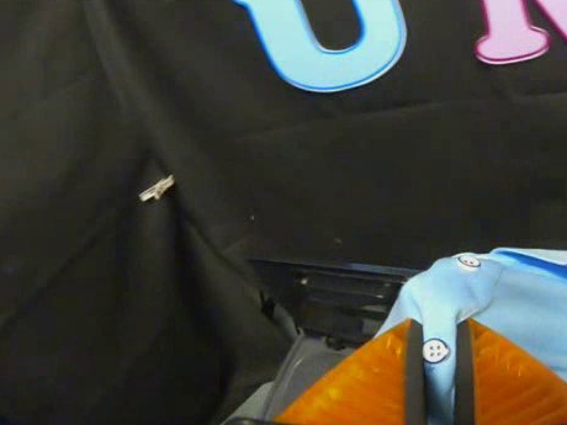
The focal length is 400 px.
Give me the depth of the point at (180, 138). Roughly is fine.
Around 111 centimeters.

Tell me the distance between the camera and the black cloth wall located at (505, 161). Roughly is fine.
Maybe 63 centimeters.

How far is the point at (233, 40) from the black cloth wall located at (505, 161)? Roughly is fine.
My estimate is 62 centimeters.

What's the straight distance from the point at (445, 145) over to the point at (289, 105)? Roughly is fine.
About 34 centimeters apart.

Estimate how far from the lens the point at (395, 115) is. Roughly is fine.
I'd say 69 centimeters.

